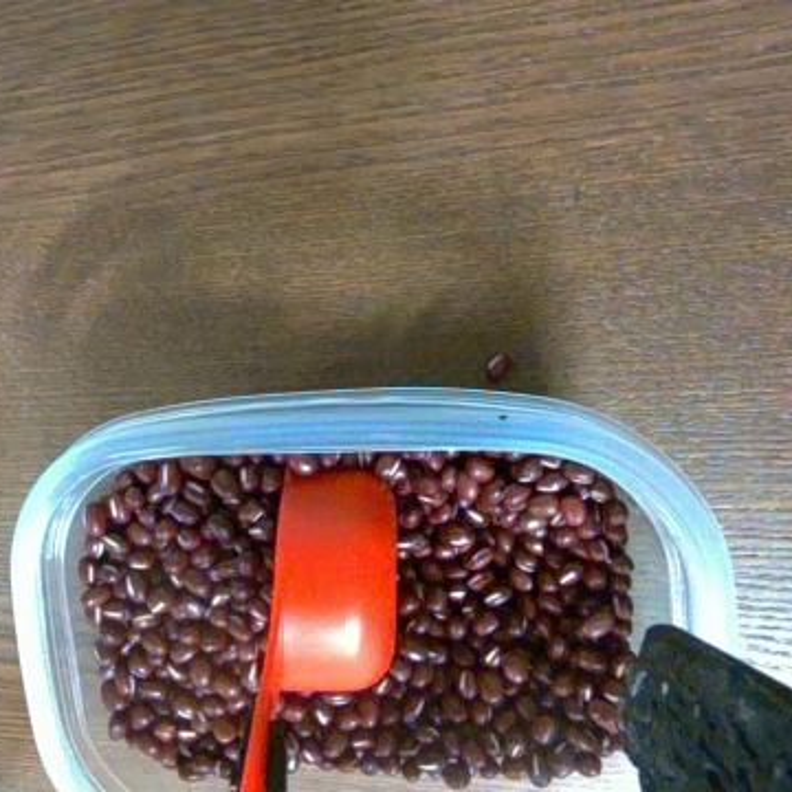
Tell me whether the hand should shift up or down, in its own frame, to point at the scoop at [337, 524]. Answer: Down.
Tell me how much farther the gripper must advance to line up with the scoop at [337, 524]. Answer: 2.5 in forward.
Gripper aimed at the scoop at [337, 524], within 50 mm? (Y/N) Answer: Y
